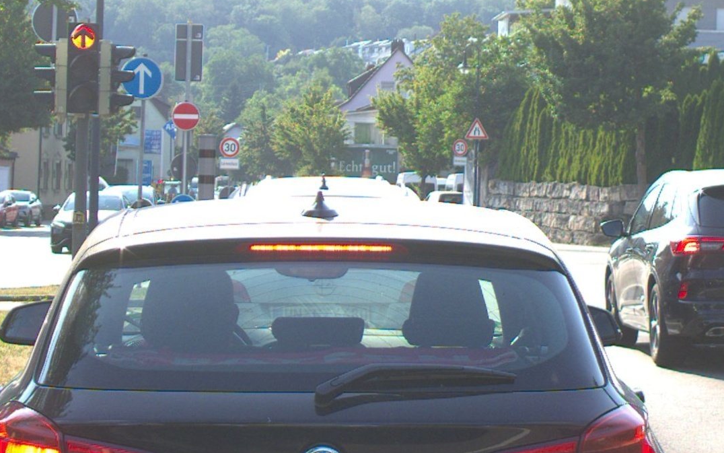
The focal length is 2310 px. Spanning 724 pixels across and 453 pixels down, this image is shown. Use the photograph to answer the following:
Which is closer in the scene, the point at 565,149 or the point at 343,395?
the point at 343,395

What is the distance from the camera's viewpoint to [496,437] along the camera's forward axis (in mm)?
4899

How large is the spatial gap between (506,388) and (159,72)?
1096 inches

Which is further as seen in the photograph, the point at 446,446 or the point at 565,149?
the point at 565,149

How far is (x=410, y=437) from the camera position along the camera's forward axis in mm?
4881

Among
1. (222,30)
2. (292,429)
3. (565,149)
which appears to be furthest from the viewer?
(565,149)

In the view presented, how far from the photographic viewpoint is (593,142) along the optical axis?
7212cm

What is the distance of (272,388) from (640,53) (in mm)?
56662

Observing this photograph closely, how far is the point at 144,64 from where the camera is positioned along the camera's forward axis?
106 ft

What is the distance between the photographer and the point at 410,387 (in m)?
4.99

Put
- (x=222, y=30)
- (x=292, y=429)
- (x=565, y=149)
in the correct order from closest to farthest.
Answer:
1. (x=292, y=429)
2. (x=222, y=30)
3. (x=565, y=149)

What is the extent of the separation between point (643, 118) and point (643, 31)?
2430 millimetres

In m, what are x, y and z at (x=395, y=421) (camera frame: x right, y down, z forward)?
(0.07, 0.41, 4.89)

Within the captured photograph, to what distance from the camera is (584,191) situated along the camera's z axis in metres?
71.7

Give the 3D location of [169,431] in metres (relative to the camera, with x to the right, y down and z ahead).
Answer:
(-0.42, 0.44, 4.98)

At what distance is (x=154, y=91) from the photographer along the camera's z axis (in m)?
32.7

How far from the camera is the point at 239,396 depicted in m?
4.99

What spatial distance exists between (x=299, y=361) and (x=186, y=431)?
52cm

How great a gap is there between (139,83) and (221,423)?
27.7 meters

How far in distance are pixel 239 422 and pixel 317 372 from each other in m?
0.42

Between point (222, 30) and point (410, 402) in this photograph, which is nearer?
point (410, 402)

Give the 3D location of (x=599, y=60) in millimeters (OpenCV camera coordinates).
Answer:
(6305, -4381, 61336)

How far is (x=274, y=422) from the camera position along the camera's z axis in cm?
489
